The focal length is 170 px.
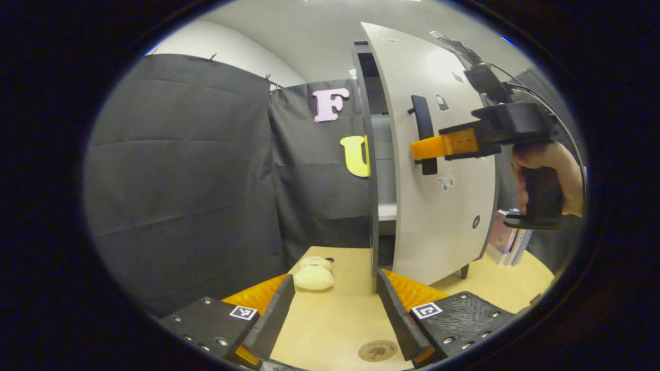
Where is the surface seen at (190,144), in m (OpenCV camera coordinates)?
(-0.720, -0.239, 0.631)

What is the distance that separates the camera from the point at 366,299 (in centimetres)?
49.0

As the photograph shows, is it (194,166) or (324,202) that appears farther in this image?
(324,202)

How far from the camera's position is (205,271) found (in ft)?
2.037

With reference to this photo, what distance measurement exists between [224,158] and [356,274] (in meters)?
1.000

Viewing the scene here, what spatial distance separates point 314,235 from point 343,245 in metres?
0.235

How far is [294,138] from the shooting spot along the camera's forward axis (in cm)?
121.1

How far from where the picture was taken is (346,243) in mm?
1163

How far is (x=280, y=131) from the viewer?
1223 mm

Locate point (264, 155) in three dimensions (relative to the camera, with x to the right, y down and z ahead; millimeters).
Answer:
(-474, -252, 1150)

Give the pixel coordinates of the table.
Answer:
[331,316]

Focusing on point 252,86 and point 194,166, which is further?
point 252,86

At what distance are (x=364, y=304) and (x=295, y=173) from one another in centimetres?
101.2

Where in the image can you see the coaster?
(378, 351)

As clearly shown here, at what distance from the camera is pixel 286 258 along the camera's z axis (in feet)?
4.157

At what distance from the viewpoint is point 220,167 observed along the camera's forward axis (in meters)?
0.821

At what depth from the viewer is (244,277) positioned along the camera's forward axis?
85.5 cm

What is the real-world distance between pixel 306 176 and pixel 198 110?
34.78 inches

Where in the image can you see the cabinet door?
(441, 205)
